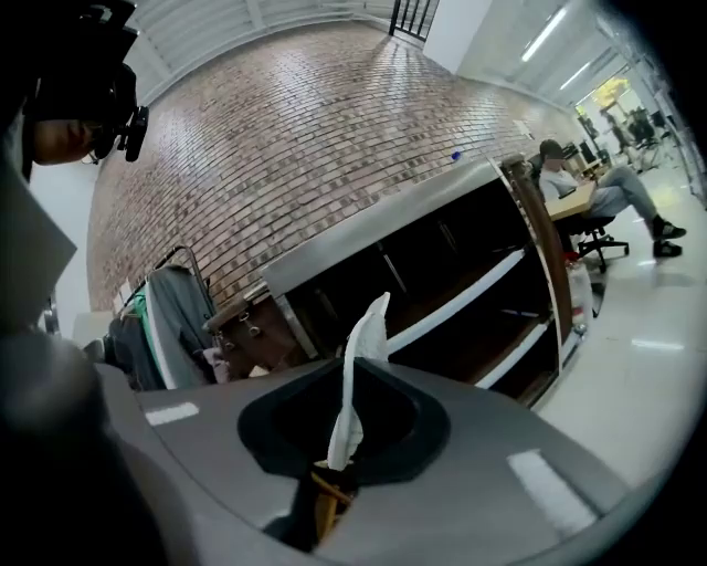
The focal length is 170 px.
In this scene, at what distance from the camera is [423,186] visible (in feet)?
1.219

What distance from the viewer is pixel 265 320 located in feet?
1.231

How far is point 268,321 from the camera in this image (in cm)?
37.6

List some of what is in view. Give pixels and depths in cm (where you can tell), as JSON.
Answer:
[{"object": "slipper", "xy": [370, 322]}, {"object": "brown bag", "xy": [249, 326], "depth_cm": 37.2}, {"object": "rack", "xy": [166, 322]}, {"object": "desk", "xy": [571, 202]}]

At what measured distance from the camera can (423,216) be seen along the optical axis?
1.231 ft

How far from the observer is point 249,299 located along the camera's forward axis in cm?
36.9

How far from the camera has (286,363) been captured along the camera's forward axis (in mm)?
345

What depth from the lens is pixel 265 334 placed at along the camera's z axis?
37.5 cm
